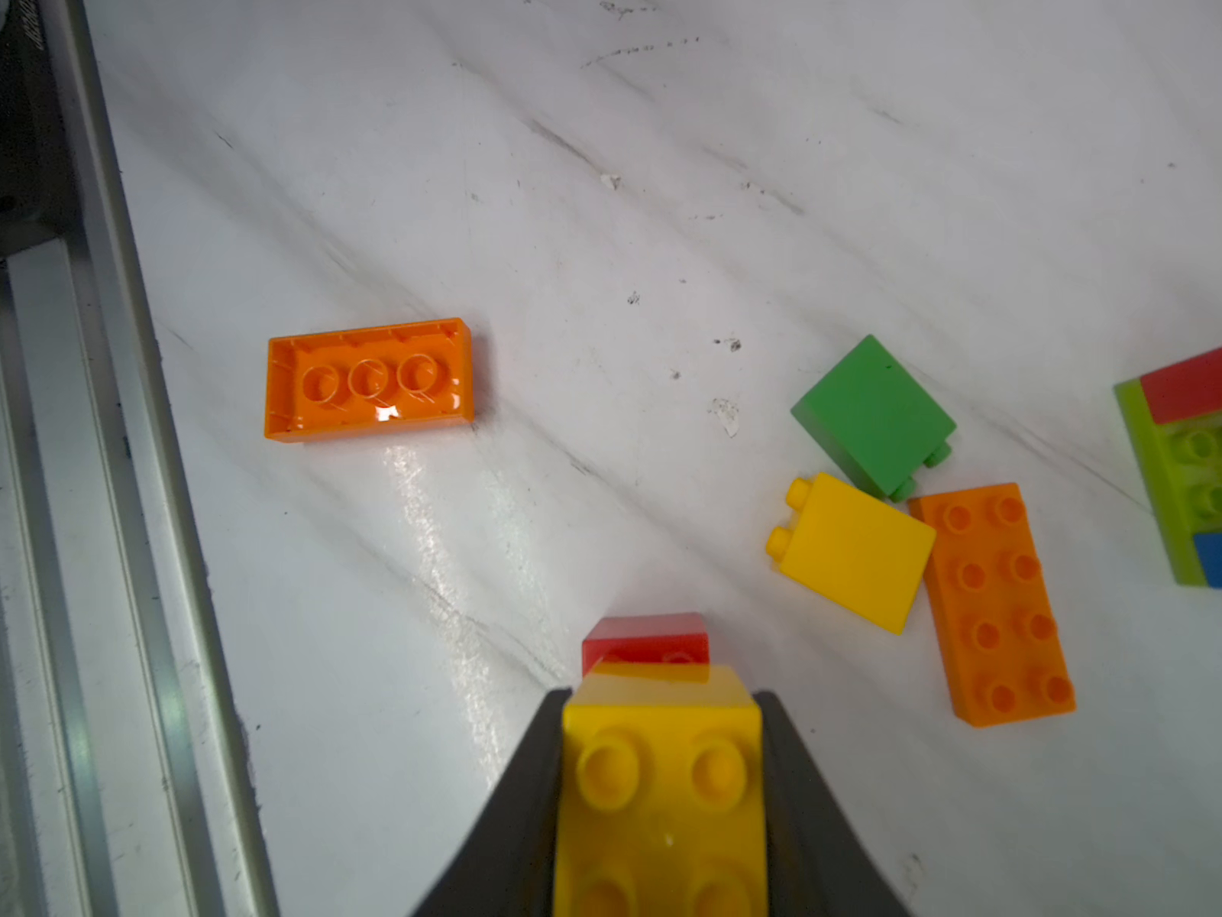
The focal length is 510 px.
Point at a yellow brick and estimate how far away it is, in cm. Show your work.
Pixel: (663, 838)
Opposite edges: (561, 790), (762, 790)
Apparent size = 762 - 561 = 201 px
Real size ~ 2.9 cm
Depth = focal length * real size / apparent size = 510 * 2.9 / 201 = 7.4 cm
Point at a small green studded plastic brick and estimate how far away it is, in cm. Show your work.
Pixel: (882, 428)
Opposite edges: (828, 373), (918, 468)
Apparent size = sqrt((918 - 828)**2 + (468 - 373)**2) = 131 px
Real size ~ 3.8 cm
Depth = focal length * real size / apparent size = 510 * 3.8 / 131 = 14.8 cm
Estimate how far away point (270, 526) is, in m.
0.17
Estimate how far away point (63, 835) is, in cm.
15.5
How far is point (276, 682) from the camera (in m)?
0.16
